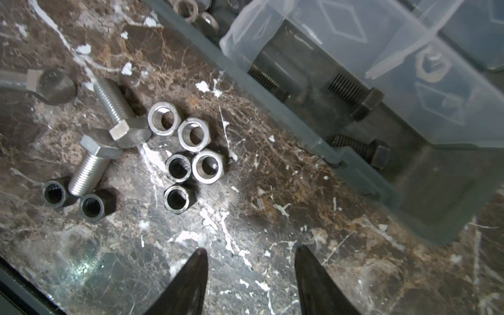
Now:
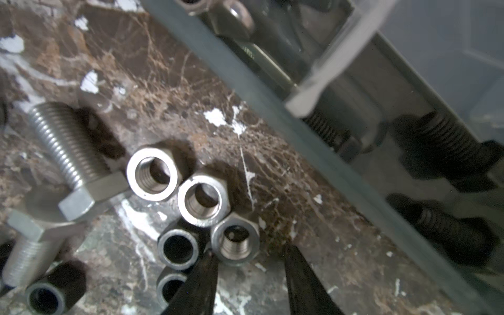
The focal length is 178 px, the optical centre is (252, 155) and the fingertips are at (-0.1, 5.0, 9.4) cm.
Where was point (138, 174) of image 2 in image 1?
[154, 119]
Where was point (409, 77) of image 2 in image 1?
[324, 55]
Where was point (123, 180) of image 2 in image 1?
[145, 122]
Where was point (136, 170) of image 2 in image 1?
[153, 115]
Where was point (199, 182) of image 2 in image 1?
[191, 123]
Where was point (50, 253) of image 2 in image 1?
[97, 174]
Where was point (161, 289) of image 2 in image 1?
[166, 198]
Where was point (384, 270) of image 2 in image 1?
[323, 190]
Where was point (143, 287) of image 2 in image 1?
[154, 206]
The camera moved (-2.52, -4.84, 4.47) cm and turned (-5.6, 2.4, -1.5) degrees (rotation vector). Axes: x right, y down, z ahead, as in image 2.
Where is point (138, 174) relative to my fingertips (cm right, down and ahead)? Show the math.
In image 1: (154, 119)
Lens distortion: small
Without the rotation = (154, 119) rotated by (5.6, -2.4, 1.5) degrees = (143, 96)
Disparity in y = 96 - 174 = -78 px
Pixels from centre = 96 - 155 = -59 px
Depth = (focal length * move down - pixels from centre * move ahead) / disparity = (178 * (-4.84) - (-59) * 4.47) / (-78) = (-861.52 - (-263.73)) / (-78) = -597.79 / (-78) = 7.7 cm
Right of the camera = (x - centre x) * depth / focal length = (138 - 252) * 7.7 / 178 = -4.9 cm
Down from the camera = (y - centre y) * depth / focal length = (174 - 155) * 7.7 / 178 = 0.8 cm
From the fingertips = (right, down, depth) - fingertips = (-4.9, 0.8, 7.7) - (-0.1, 5.0, 9.4) = (-4.8, -4.2, -1.7) cm
Between the fingers? no
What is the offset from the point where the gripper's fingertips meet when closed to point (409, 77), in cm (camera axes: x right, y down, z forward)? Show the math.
In image 1: (324, 55)
Lens distortion: small
Without the rotation = (324, 55) rotated by (5.6, -2.4, 1.5) degrees = (323, 35)
Disparity in x = 323 - 409 = -86 px
Pixels from centre = 323 - 252 = 71 px
Depth = (focal length * move right - pixels from centre * move ahead) / disparity = (178 * (-2.52) - 71 * 4.47) / (-86) = (-448.56 - 317.37) / (-86) = -765.93 / (-86) = 8.9 cm
Right of the camera ≈ 7.9 cm
Down from the camera ≈ -3.7 cm
From the fingertips = (right, down, depth) - fingertips = (7.9, -3.7, 8.9) - (-0.1, 5.0, 9.4) = (8.0, -8.7, -0.5) cm
Between the fingers? no
